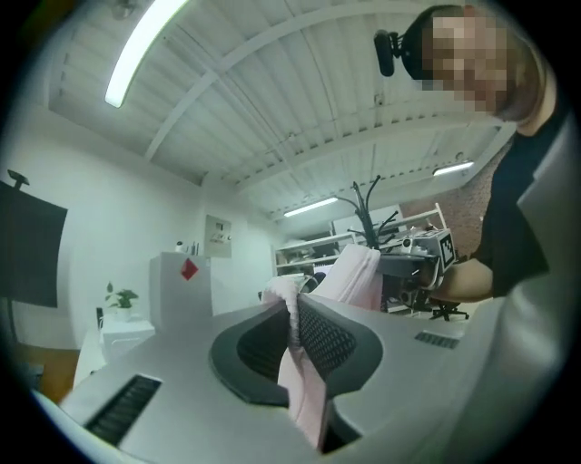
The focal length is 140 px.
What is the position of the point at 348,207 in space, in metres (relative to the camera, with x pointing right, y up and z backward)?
(1.465, 0.607, -3.429)

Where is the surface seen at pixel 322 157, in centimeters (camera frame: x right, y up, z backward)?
(42.0, 101.4, -174.5)

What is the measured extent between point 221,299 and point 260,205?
2.22 m

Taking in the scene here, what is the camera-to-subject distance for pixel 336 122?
141.1cm

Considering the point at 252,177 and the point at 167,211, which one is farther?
the point at 252,177

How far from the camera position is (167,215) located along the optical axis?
4.371ft

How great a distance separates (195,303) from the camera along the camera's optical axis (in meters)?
1.00

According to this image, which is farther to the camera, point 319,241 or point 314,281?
point 319,241

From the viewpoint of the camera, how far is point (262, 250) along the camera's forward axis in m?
2.98

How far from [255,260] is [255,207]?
126.0 centimetres

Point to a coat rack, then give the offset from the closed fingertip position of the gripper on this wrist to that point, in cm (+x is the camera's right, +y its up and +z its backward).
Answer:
(368, 226), offset (40.2, 7.5, -57.7)

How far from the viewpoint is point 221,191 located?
2.05m

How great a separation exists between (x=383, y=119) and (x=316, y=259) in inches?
106.70

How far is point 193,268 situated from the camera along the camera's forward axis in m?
1.08

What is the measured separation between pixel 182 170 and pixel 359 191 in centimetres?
230.5

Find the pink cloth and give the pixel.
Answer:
(304,400)

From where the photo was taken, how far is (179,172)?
5.144ft

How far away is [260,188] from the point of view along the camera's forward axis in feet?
8.49

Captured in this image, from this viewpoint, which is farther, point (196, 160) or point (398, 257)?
point (196, 160)
